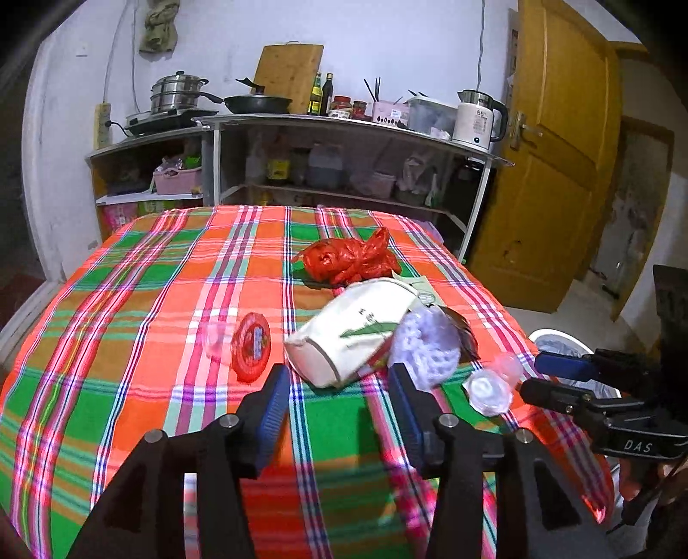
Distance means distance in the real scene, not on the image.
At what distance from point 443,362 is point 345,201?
112.3 cm

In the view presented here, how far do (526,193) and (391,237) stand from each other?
98.8 centimetres

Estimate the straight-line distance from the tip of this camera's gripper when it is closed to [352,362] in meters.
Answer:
0.028

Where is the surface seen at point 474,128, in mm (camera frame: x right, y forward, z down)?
(469, 696, -606)

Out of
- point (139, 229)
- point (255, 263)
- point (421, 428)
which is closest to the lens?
point (421, 428)

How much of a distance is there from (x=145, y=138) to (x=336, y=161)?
84.6 cm

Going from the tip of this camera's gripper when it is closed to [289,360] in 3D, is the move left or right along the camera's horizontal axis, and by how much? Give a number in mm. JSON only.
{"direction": "left", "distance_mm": 38}

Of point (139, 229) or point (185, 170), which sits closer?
point (139, 229)

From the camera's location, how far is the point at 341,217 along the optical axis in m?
0.465

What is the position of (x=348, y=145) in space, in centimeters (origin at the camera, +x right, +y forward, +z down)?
(3.6, 110.1, -73.5)

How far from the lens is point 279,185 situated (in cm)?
112.0

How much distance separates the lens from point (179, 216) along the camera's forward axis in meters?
0.396

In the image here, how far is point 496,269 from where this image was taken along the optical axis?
1.147 meters

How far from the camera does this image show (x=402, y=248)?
0.398m

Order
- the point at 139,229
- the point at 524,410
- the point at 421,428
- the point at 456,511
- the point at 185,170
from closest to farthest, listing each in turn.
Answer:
1. the point at 456,511
2. the point at 421,428
3. the point at 524,410
4. the point at 139,229
5. the point at 185,170

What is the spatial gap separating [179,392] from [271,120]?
0.905 m

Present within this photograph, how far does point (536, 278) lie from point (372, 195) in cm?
101.0

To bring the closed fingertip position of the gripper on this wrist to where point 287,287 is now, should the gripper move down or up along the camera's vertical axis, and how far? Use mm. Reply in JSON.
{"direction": "up", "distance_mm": 48}

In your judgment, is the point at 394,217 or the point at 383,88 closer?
the point at 394,217

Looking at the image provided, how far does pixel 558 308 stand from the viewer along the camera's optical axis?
1.384 meters

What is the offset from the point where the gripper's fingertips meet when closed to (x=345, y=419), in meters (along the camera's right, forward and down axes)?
(0.003, 0.033, 0.044)

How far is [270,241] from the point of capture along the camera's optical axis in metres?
0.350

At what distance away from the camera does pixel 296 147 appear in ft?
3.466

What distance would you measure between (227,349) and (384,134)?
2.991ft

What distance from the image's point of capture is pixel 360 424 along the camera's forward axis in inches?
6.35

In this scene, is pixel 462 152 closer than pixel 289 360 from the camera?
No

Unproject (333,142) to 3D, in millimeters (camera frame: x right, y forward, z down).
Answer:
(-35, 1077, -735)
